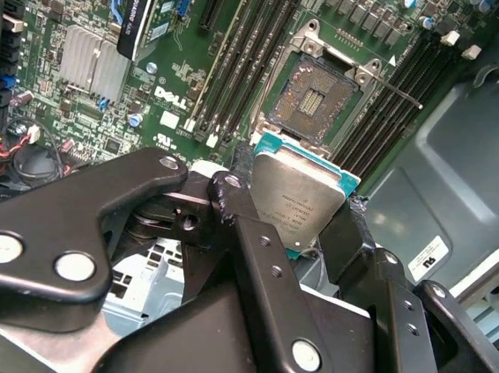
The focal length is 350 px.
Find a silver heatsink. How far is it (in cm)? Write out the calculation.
Position in the image: (93, 66)
Endpoints: (64, 50), (125, 77)
Size in the image = √((125 - 64)² + (77 - 50)²) = 67 px
Real size ≈ 4.5 cm
Depth = focal length · real size / size in the image = 350 · 4.5 / 67 = 23.5 cm
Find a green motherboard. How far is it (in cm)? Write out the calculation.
Position in the image: (342, 75)
Endpoints: (17, 89), (448, 89)
Size in the image = 448 - 17 = 431 px
Real size ≈ 34.0 cm
Depth = focal length · real size / size in the image = 350 · 34.0 / 431 = 27.6 cm
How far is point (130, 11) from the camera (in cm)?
18.3
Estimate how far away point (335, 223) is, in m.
0.15
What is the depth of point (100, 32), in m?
0.25
